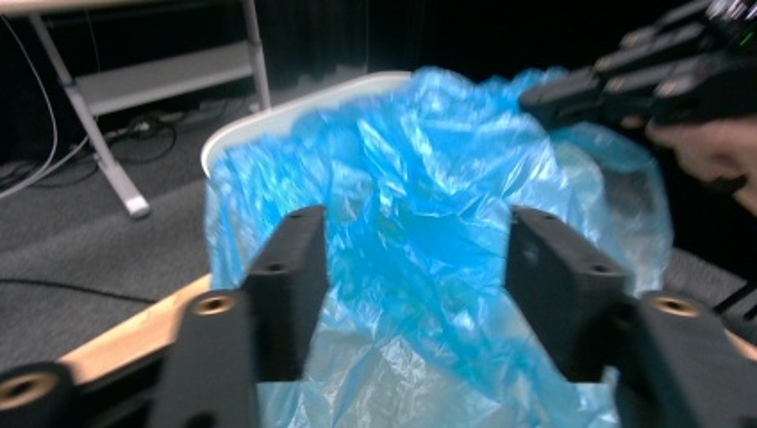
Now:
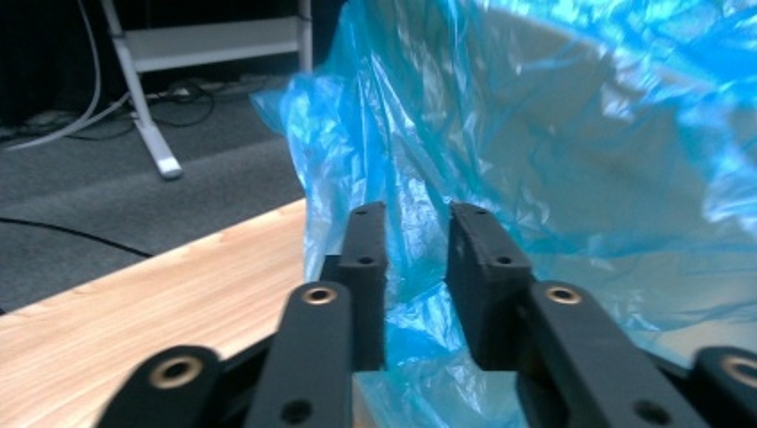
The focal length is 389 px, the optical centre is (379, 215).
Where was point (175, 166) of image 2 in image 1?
[143, 204]
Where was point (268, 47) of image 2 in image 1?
[222, 74]
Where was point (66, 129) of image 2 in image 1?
[29, 179]
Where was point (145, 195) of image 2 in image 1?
[116, 237]
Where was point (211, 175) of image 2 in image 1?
[180, 209]
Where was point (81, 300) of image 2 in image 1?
hidden
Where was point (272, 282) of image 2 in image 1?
hidden
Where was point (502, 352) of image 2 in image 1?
on the gripper
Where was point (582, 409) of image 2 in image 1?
on the gripper
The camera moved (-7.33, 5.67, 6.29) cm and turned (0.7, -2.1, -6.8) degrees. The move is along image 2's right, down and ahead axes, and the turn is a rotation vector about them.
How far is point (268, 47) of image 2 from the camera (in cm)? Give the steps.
Same point in image 1: (222, 74)
Lens distortion: small
With the camera's turn undone = (222, 74) rotated by (-0.7, 2.1, 6.8) degrees = (256, 65)
Parallax in y = 65 − 47 = 18 px
Pixels from centre = 65 − 215 = -150 px
Depth = (focal length × move down − pixels from centre × move ahead) / parallax = (389 × 5.67 − (-150) × 6.29) / 18 = (2205.63 − (-943.5)) / 18 = 3149.13 / 18 = 175.0 cm
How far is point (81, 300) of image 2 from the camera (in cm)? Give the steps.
Same point in image 1: hidden, so can't triangulate
Depth by eye ≈ 34.4 cm
